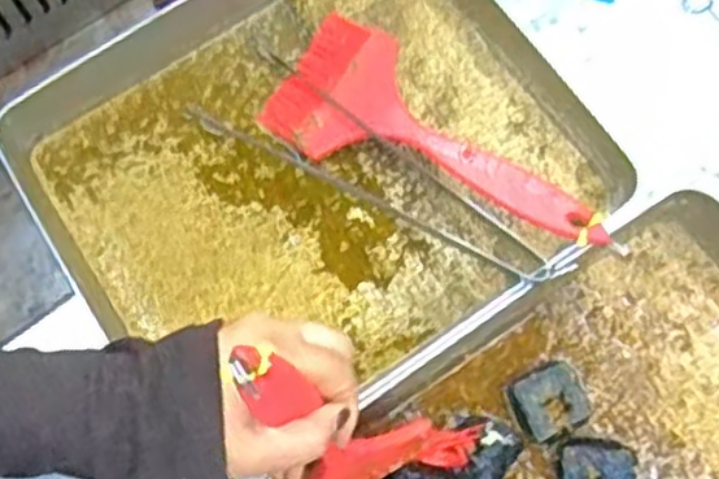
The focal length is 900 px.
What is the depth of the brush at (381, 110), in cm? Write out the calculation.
Edges: (309, 43), (610, 244)
Real span parallel to the image plane ≈ 23.9 cm
Span in the image = √((610 - 309)² + (244 - 43)²) = 362 px
Depth = focal length × real span / span in the image = 900 × 23.9 / 362 = 59.4 cm
